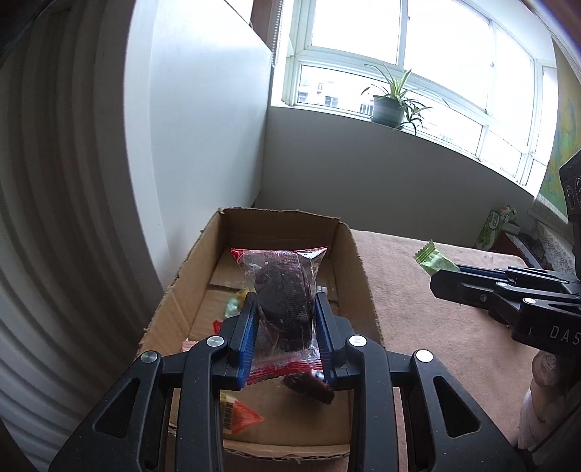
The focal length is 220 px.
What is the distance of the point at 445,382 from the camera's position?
0.05 m

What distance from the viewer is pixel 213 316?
0.21 meters

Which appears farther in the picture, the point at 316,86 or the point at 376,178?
the point at 316,86

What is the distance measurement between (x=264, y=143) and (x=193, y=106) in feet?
1.80

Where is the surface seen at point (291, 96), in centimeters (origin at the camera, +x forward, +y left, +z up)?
(122.3, -3.0, 92.9)

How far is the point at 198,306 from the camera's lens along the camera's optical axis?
0.22 metres

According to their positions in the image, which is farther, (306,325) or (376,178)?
(376,178)

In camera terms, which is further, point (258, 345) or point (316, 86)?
point (316, 86)

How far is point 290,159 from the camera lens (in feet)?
2.52

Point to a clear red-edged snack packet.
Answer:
(281, 286)

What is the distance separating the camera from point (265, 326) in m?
0.10

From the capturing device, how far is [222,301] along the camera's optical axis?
0.23 meters

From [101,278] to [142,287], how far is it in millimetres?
86

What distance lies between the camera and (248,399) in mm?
146

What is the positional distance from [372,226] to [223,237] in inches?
29.16

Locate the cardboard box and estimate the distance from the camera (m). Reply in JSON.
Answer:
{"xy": [358, 261], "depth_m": 0.222}

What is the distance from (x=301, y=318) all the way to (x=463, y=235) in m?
1.15

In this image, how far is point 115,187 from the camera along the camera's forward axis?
144 millimetres

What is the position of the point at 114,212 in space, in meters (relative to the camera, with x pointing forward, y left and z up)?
(0.160, 0.158, 0.026)
